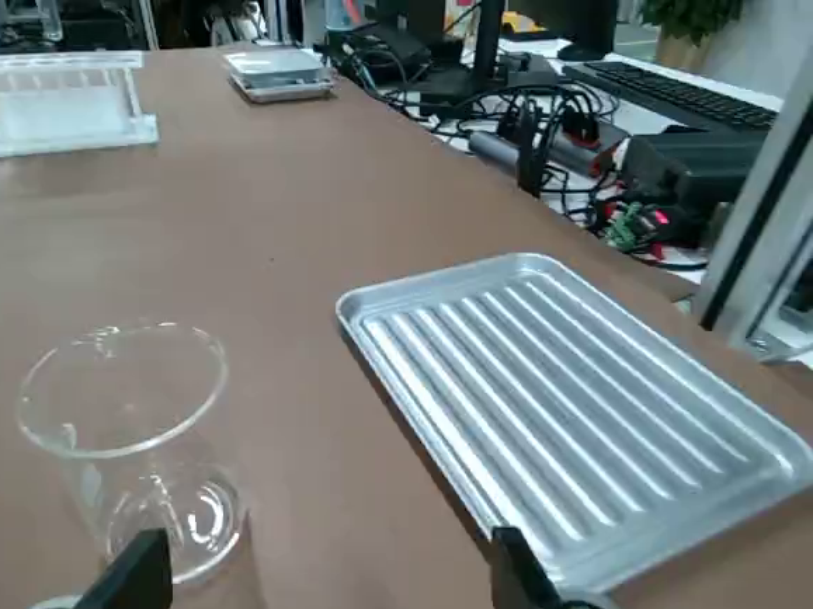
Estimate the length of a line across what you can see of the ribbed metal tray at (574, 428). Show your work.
Physical size ≈ 26.2 cm
Opposite edges: (373, 287), (711, 535)
Size in pixels = √((711 − 373)² + (535 − 287)²) = 419 px
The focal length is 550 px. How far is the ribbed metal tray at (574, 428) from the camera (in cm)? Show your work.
Depth = focal length × physical size ÷ size in pixels = 550 × 26.2 ÷ 419 = 34.4 cm
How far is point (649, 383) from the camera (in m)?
0.357
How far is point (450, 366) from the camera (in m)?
0.366
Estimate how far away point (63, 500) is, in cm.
28.2
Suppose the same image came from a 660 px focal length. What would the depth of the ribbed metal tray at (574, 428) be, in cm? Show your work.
Depth = focal length × physical size ÷ size in pixels = 660 × 26.2 ÷ 419 = 41.3 cm
